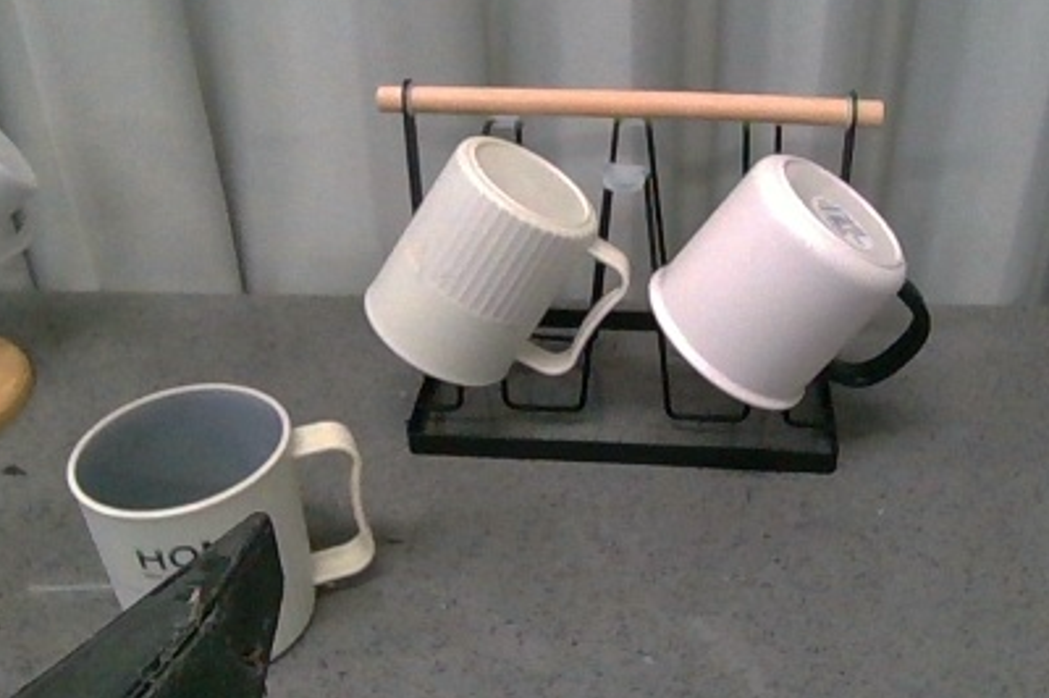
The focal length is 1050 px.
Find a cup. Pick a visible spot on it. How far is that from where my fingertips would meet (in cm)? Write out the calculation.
Where the fingertips would meet: pixel (686, 541), depth ~ 10.0 cm
Cup: pixel (179, 463), depth ~ 44.2 cm
Ahead = object depth - fingertip depth = 44.2 - 10.0 = 34.2 cm
Right of the fingertips ~ -18.8 cm
Down from the fingertips ~ 4.4 cm
Straight-line distance = sqrt(ahead**2 + right**2 + down**2) = sqrt(34.2**2 + (-18.8)**2 + 4.4**2) = 39.3 cm
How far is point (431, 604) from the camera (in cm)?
46.3
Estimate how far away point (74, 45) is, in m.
0.604
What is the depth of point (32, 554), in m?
0.489
